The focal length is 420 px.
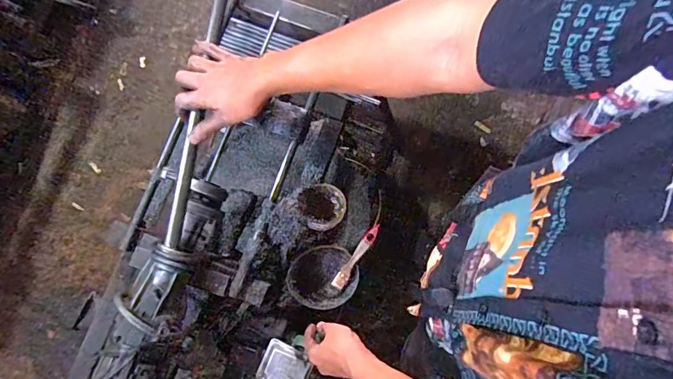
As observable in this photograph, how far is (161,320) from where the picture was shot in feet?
2.080

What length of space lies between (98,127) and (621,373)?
1.707 meters

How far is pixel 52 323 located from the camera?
141.7 cm

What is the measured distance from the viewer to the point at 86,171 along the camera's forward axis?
1498 millimetres

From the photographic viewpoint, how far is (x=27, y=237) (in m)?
1.470

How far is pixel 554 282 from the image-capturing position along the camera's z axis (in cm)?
28.8

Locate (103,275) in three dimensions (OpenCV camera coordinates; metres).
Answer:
(-0.781, 0.288, 1.420)

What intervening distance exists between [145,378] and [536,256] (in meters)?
0.586

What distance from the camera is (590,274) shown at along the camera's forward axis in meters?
0.256

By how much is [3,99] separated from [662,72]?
1.797m

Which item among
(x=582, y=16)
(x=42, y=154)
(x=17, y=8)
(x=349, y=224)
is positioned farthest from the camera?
(x=42, y=154)

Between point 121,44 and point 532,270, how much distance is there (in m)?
1.676

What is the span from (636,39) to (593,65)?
0.031m

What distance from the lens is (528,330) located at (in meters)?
0.303

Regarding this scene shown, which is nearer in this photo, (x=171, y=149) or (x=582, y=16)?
(x=582, y=16)

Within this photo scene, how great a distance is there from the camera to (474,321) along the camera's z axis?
37.8 centimetres

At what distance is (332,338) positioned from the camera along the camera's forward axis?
0.599 meters

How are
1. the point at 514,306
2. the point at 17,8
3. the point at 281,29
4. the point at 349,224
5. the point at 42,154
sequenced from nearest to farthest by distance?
the point at 514,306 < the point at 281,29 < the point at 349,224 < the point at 17,8 < the point at 42,154

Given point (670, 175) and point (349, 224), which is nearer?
point (670, 175)

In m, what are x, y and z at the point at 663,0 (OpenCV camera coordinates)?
(0.162, -0.094, 0.210)

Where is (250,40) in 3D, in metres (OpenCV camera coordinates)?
(-0.171, -0.296, 0.841)

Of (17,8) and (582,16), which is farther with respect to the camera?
(17,8)

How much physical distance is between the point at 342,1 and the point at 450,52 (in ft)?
4.573
